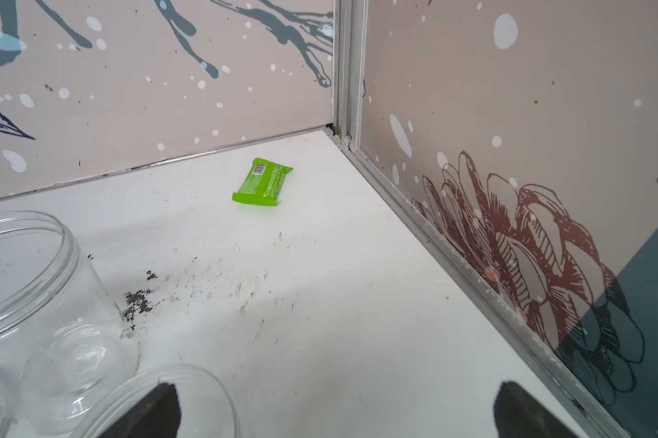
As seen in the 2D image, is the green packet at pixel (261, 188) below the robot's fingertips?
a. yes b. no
b. no
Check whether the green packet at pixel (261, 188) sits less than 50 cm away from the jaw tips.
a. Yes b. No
a. Yes
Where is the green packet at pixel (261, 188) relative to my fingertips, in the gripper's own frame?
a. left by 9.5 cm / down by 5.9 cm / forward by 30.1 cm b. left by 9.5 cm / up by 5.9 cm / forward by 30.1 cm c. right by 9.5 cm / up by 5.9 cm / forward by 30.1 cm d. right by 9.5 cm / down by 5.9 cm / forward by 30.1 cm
a. left by 9.5 cm / down by 5.9 cm / forward by 30.1 cm
